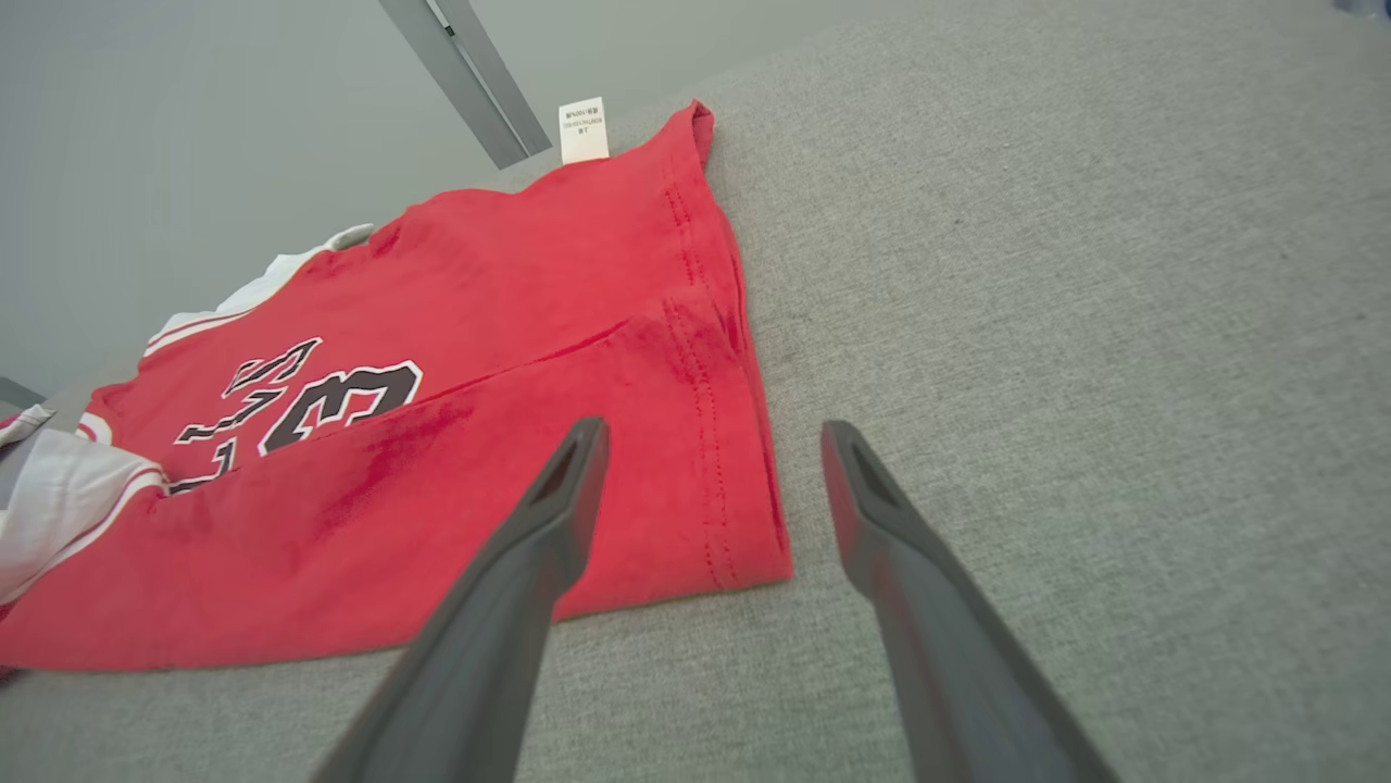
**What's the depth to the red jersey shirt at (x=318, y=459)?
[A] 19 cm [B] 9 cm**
[A] 19 cm

